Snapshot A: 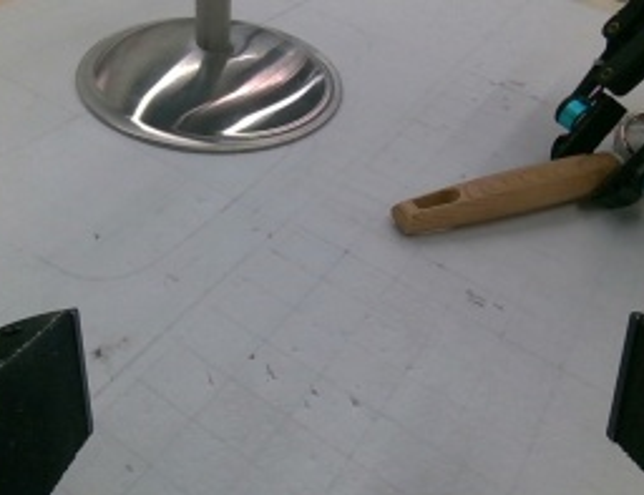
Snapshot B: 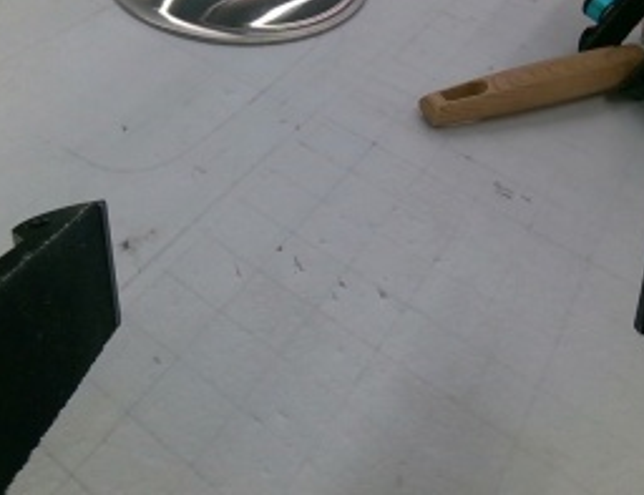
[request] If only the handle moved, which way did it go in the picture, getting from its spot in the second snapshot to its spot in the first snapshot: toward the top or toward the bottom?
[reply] Toward the bottom.
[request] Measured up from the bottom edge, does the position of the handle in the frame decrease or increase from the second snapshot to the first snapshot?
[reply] Decrease.
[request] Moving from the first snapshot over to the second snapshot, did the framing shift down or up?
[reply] Down.
